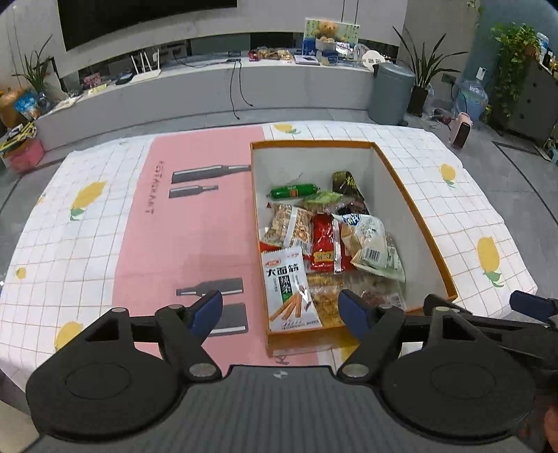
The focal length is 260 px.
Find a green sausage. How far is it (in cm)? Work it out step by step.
Pixel: (294, 191)
Edges: (269, 193), (319, 188)
Apparent span = √((319 − 269)² + (193 − 188)²) = 50 px
Actual span ≈ 8.2 cm
Distance from the camera = focal length × actual span / apparent span = 260 × 8.2 / 50 = 42.6 cm
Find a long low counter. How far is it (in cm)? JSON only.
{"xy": [209, 87], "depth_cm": 131.3}
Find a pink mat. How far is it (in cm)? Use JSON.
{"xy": [202, 237], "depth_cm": 39.4}
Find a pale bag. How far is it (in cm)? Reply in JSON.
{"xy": [371, 240], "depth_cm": 30.0}
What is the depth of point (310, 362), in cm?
28.9
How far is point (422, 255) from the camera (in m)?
0.272
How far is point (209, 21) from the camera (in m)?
1.163
